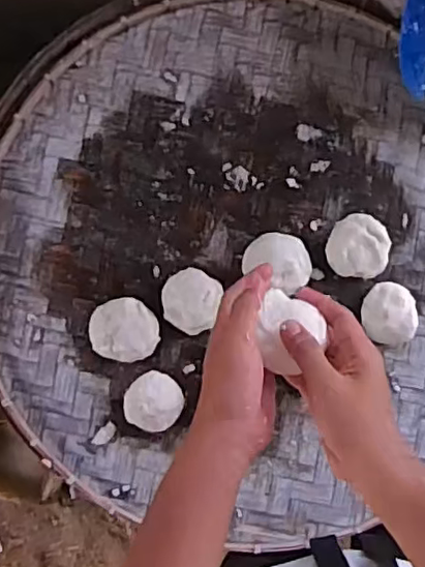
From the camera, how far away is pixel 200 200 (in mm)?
810

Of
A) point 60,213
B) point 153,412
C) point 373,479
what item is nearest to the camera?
point 373,479

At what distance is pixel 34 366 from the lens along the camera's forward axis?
80.5cm

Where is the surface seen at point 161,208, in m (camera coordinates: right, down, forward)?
(-0.064, -0.096, 0.818)

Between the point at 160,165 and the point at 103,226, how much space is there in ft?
0.358

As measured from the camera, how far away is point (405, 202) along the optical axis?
793 millimetres

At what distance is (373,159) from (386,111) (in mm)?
69

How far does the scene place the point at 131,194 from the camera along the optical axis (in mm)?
827

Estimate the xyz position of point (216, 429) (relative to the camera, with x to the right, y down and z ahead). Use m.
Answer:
(0.003, 0.105, 0.437)

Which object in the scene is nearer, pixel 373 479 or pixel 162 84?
pixel 373 479

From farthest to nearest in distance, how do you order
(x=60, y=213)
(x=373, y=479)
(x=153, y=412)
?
(x=60, y=213) > (x=153, y=412) > (x=373, y=479)

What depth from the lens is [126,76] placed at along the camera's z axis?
85.3cm

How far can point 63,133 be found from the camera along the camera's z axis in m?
0.852

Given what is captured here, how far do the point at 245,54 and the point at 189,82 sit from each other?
0.273 ft

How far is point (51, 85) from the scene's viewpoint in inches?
34.00

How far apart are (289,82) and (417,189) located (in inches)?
8.71

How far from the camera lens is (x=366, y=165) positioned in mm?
803

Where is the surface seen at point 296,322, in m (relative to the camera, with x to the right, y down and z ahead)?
(0.066, 0.031, 0.481)

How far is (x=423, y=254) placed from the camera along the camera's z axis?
0.782 metres

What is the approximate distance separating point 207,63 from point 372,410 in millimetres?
569

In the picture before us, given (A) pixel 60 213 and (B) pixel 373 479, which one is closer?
(B) pixel 373 479

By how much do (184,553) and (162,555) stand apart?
0.051ft

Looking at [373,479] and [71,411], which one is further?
[71,411]
